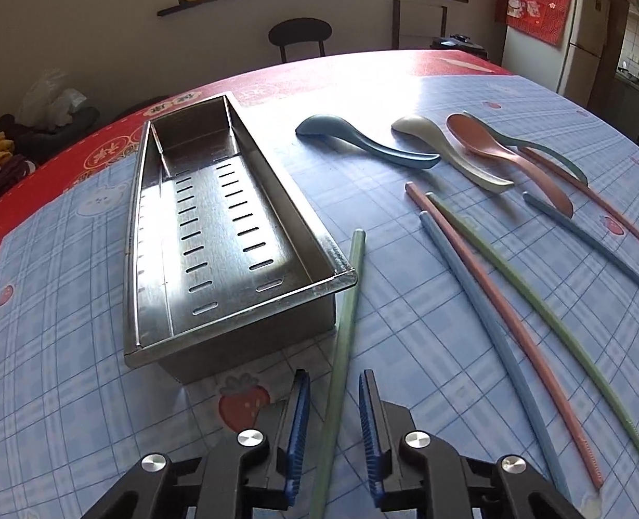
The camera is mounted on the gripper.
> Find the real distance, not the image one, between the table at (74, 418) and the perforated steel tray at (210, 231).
0.147m
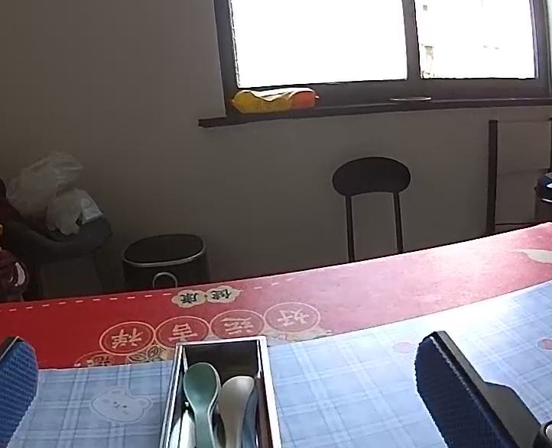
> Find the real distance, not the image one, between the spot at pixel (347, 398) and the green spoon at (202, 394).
0.145m
